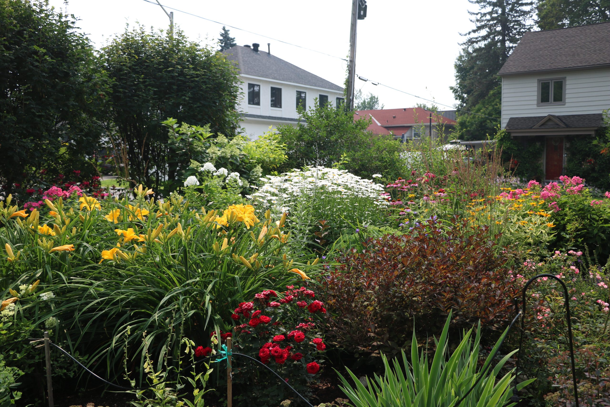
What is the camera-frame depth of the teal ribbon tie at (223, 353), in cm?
208.8
